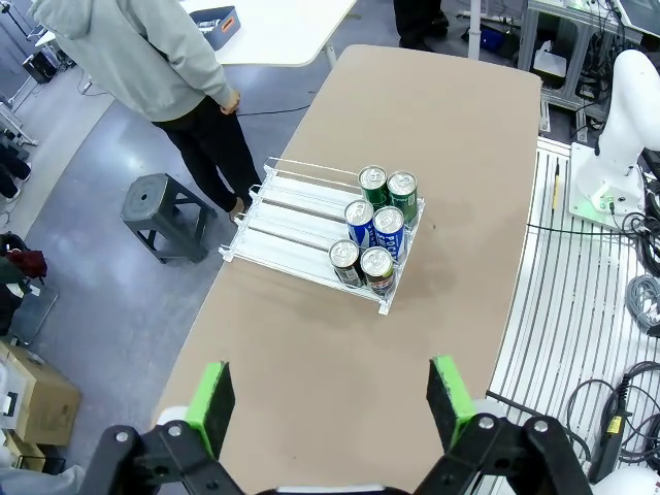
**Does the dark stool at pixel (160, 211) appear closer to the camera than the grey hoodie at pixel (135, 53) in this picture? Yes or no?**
no

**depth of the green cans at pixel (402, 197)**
24.5 inches

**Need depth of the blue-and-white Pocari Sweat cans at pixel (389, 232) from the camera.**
23.4 inches

